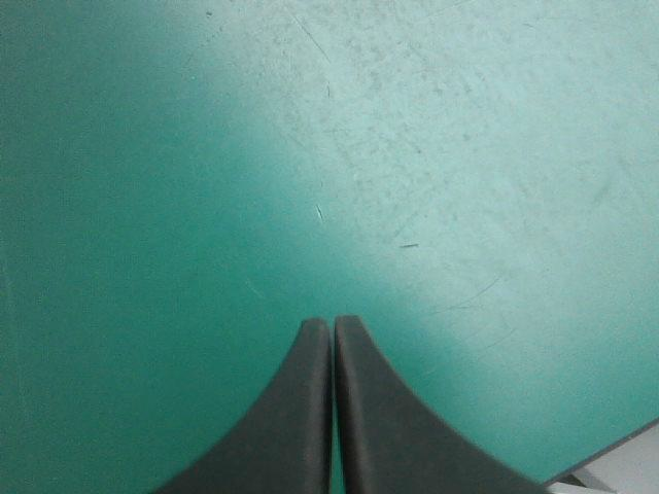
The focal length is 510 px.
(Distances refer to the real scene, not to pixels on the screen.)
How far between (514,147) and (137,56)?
0.222 metres

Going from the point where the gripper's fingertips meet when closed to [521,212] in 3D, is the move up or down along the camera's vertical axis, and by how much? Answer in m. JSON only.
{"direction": "up", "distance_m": 0.036}

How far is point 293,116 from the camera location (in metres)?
0.286

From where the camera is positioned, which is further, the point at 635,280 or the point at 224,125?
the point at 224,125

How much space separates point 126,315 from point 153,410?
5.3 cm

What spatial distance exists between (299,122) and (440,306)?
125 mm

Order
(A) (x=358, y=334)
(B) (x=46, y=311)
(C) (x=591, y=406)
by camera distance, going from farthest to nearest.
(B) (x=46, y=311), (C) (x=591, y=406), (A) (x=358, y=334)

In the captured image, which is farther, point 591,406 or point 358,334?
point 591,406

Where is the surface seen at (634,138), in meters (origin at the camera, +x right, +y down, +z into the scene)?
(0.155, -0.042, 0.258)

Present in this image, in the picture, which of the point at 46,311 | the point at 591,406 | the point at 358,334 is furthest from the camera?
the point at 46,311

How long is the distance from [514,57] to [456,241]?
0.104 m

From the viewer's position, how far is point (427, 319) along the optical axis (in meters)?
0.260

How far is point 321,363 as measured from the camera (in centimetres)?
9.4

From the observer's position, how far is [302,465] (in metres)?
0.064

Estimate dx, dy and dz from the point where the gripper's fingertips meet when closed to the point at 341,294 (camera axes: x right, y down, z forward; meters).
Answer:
(0.007, 0.007, 0.148)

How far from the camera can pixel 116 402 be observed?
278 millimetres

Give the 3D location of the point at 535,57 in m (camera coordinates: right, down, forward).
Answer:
(0.111, -0.087, 0.271)

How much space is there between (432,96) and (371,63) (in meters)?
0.039

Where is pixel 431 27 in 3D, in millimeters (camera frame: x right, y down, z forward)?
(58, -107, 282)

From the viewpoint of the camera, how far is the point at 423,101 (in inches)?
10.89

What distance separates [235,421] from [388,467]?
226mm

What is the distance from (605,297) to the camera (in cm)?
25.0

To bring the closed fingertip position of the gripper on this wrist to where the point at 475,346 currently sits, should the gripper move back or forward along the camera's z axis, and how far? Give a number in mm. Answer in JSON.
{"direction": "forward", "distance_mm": 135}

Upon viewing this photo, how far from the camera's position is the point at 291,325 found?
270 millimetres

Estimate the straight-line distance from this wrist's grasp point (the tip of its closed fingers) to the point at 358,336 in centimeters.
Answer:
1.8

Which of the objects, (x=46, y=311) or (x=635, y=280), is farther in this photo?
(x=46, y=311)

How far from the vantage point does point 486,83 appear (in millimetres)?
273
